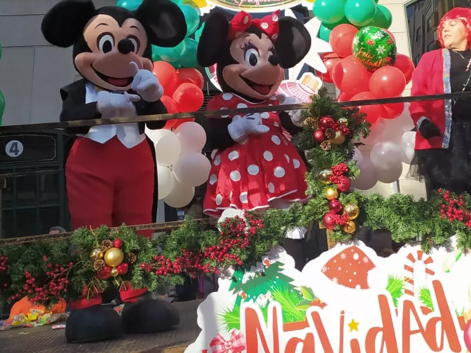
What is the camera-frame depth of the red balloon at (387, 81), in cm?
477.3
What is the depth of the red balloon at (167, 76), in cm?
507.0
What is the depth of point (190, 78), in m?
5.422
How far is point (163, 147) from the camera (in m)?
4.488
